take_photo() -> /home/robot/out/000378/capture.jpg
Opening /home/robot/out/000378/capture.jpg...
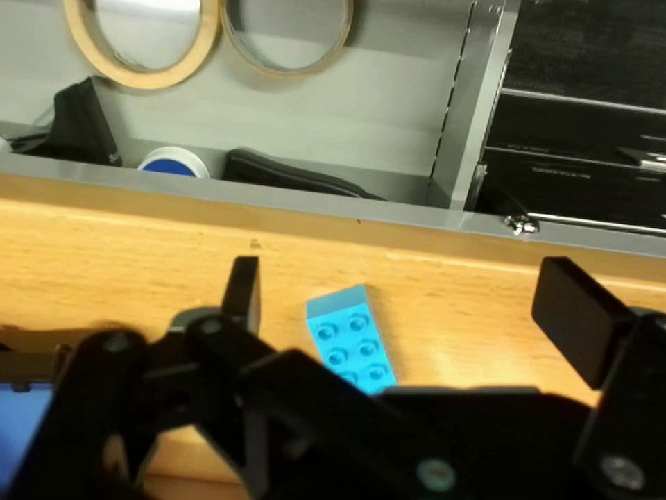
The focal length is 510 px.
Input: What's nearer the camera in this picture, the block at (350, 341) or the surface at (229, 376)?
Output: the surface at (229, 376)
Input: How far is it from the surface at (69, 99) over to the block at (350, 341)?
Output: 27.1 centimeters
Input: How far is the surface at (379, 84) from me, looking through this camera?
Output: 41.0 centimeters
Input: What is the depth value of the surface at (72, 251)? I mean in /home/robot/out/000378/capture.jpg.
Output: 29.2 centimeters
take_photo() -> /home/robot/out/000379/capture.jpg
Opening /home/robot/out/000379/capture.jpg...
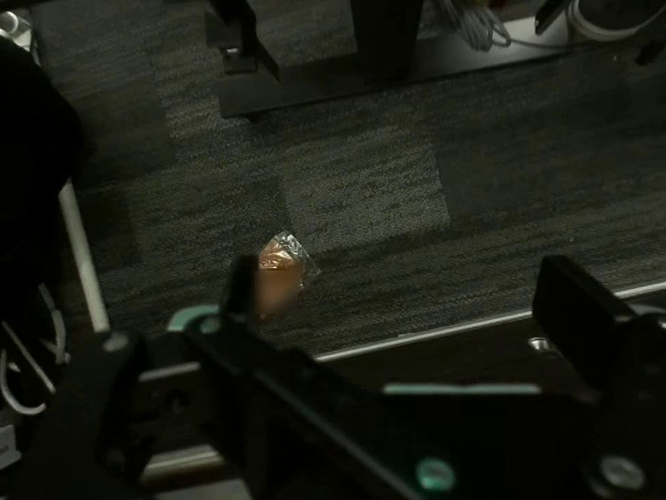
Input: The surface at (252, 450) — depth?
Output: 9.9 centimeters
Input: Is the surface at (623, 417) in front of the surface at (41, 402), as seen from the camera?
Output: yes
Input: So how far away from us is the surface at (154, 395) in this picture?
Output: 10.9 centimeters
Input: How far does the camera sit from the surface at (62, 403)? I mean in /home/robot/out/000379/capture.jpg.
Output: 8.7 centimeters
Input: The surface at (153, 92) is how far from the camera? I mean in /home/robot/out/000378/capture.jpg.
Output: 40.8 centimeters
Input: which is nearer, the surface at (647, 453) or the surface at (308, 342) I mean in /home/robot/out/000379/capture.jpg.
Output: the surface at (647, 453)
